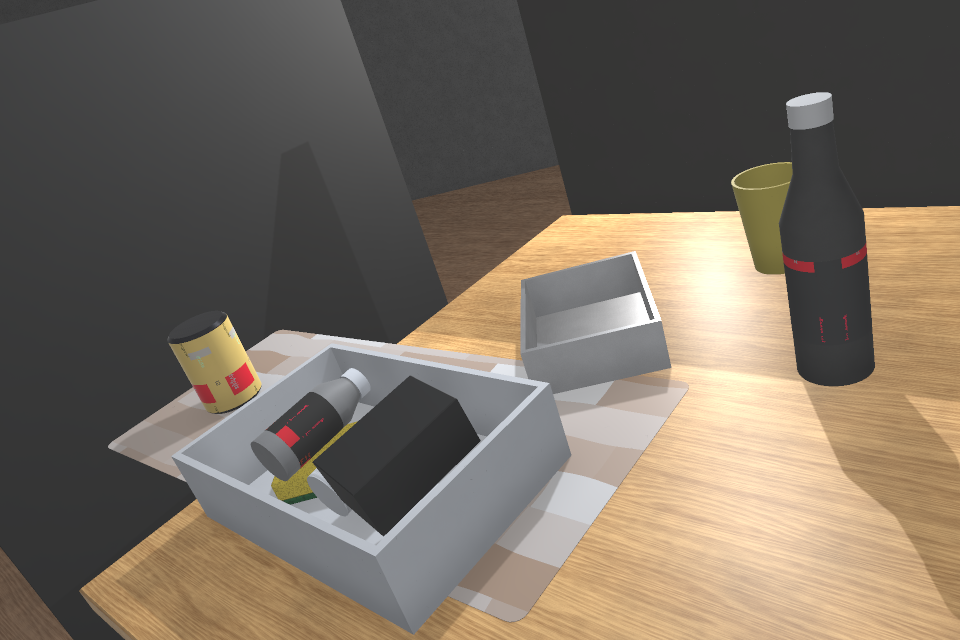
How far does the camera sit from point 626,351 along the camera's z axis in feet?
2.232

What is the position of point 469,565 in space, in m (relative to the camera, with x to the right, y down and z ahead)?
(-0.008, 0.181, 0.531)

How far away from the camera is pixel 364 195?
1.304 m

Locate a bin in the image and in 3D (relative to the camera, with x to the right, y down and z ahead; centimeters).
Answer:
[588, 312], at (12.5, -0.9, 82.9)

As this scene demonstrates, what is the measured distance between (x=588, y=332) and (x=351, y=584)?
0.383m

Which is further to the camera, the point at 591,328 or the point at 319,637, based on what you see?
the point at 591,328

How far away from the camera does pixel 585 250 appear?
100.2 cm

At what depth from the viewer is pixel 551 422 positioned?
59.0cm

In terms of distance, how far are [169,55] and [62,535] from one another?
68.2 cm

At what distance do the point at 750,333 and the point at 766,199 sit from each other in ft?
0.477

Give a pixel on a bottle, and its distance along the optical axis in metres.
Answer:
[309,424], 0.653 metres

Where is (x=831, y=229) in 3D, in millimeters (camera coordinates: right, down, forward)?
(260, -67, 531)

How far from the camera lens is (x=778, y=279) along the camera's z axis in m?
0.774

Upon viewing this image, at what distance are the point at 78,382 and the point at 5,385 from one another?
0.085 metres

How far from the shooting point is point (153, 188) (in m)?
1.026

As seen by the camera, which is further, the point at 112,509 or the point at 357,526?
the point at 112,509

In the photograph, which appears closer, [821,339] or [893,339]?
[821,339]

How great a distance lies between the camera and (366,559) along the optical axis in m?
0.476

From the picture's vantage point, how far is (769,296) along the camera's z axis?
748 millimetres
